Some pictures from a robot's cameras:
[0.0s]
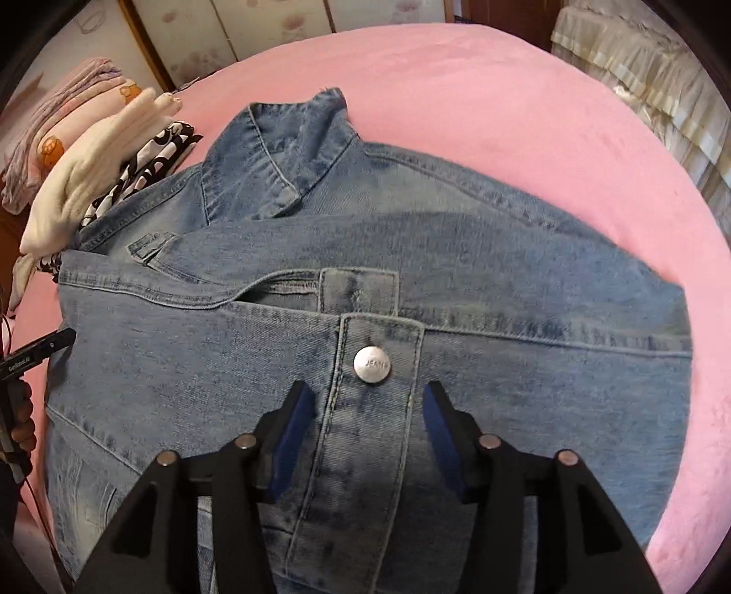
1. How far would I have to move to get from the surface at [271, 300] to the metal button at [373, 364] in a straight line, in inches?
approximately 2.5in
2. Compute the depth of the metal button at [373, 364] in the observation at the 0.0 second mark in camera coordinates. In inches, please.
approximately 4.7in
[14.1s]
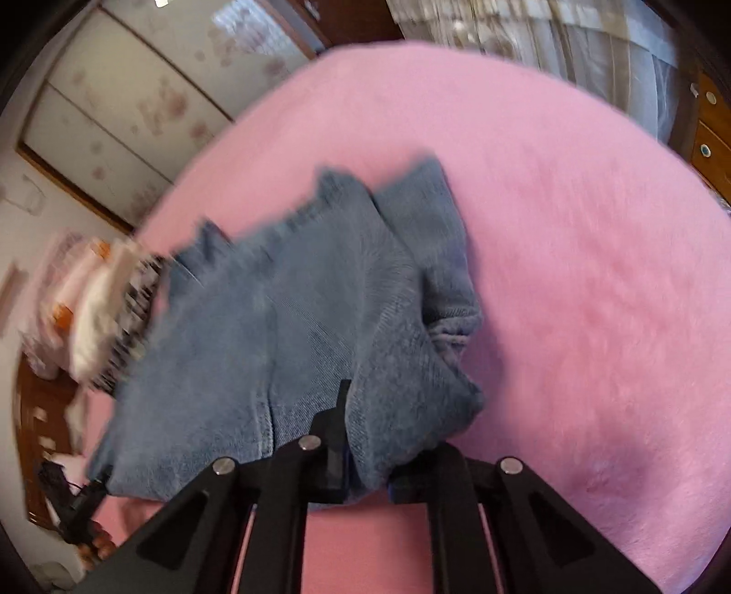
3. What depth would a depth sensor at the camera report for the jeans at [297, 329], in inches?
approximately 7.7in
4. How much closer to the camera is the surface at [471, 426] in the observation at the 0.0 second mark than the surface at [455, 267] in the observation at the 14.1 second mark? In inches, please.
2.3in
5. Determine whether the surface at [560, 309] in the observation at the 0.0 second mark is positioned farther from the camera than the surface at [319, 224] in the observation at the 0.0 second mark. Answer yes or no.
no
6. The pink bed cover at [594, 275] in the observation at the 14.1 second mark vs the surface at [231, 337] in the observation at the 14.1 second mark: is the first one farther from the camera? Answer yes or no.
no
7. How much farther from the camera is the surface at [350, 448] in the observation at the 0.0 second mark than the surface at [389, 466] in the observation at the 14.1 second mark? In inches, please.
1.3in
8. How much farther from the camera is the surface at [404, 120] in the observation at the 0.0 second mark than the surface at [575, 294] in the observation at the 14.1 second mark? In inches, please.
4.0in
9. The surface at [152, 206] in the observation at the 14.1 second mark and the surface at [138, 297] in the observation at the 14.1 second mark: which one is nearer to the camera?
the surface at [138, 297] in the observation at the 14.1 second mark
